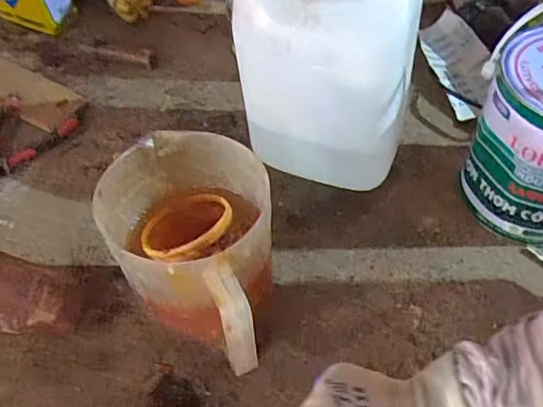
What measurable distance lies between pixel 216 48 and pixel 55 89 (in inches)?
9.87

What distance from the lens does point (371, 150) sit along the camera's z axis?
24.02 inches

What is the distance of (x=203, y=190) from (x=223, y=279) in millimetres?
148

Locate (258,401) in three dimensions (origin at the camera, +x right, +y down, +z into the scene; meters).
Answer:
(-0.012, 0.196, 0.544)

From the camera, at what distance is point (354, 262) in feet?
2.050

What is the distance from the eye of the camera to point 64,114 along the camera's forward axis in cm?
79.7

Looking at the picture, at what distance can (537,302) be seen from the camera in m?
0.580

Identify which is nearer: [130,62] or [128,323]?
[128,323]

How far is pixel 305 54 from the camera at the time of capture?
1.714 feet

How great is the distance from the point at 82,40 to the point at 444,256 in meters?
0.634

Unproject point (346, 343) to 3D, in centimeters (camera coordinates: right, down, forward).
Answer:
(8.0, 14.8, 57.5)

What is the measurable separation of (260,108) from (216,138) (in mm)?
138

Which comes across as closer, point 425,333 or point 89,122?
point 425,333

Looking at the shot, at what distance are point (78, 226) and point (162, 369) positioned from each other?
0.229 m

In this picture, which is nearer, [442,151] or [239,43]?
[239,43]

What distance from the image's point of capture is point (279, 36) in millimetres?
518

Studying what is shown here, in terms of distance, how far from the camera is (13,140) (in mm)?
765

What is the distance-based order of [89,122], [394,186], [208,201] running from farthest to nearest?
[89,122] → [394,186] → [208,201]

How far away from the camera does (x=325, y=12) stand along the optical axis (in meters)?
0.519

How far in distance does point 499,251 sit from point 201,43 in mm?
569

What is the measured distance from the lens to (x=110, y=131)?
786 millimetres

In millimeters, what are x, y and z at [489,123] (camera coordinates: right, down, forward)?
(230, -84, 557)

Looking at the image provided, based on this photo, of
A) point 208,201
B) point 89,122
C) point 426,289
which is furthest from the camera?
point 89,122
